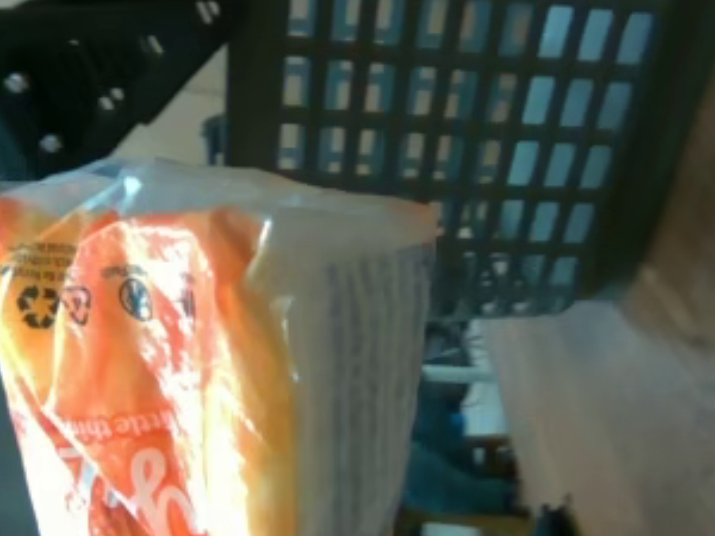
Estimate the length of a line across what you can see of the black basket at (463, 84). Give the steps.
Actual span ≈ 27.1 cm
Edge pixels: (225, 139), (682, 139)
Apparent span = 682 - 225 = 457 px
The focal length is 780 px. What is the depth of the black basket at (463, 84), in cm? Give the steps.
Distance = focal length * actual span / apparent span = 780 * 27.1 / 457 = 46.3 cm
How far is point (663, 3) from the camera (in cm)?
41.2
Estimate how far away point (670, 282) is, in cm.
46.6
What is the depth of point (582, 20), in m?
0.412
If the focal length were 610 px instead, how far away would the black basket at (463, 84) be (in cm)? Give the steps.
Distance = focal length * actual span / apparent span = 610 * 27.1 / 457 = 36.2 cm
